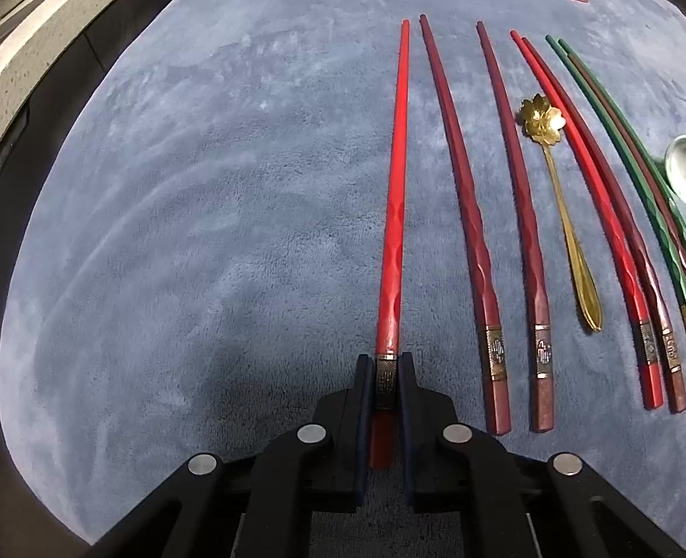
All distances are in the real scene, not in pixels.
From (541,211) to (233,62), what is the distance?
19.2 cm

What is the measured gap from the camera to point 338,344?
0.410 ft

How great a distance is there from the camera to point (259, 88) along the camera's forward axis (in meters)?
0.171

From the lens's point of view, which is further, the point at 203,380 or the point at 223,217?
the point at 223,217

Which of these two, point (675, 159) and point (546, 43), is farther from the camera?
point (546, 43)

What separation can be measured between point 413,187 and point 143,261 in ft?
0.400

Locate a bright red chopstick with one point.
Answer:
(394, 201)

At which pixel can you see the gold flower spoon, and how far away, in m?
(558,197), 0.138 m

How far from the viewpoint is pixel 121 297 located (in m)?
0.137

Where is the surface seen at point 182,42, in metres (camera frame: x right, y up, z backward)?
(-0.122, 0.167, -0.199)

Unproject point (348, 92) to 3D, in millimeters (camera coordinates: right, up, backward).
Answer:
(1, 94, -165)

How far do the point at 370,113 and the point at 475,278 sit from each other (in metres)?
0.093

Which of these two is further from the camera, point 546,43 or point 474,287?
point 546,43

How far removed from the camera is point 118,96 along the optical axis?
0.610ft

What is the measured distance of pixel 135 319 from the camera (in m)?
0.133

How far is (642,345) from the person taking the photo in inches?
4.28

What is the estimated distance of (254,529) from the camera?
0.047m

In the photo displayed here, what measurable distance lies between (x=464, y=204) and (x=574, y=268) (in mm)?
55

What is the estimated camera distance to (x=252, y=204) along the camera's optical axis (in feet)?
0.477
